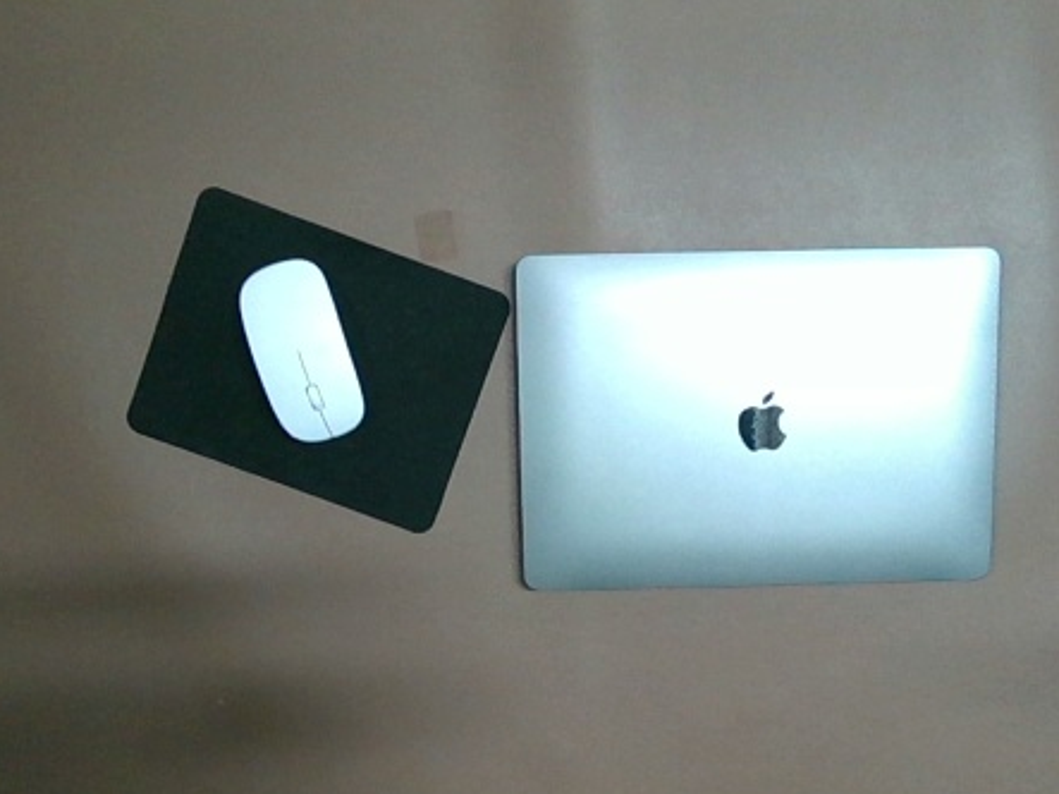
1. If I flick the white mouse sideways toward whichever left-or-right border of the image is farthest, does it go right or left?
Right.
2. If a detector's box slid from the white mouse onto the silver laptop by mistake, did it slide right or left?
Right.
3. In the sentence 'the white mouse is ___ than the silver laptop', which word makes the sentence true, smaller or bigger?
Smaller.
4. Would it be a mistake to say the white mouse is smaller than the silver laptop?
No.
5. Would nudging the camera rightward bring the silver laptop closer to the middle of the view?
Yes.
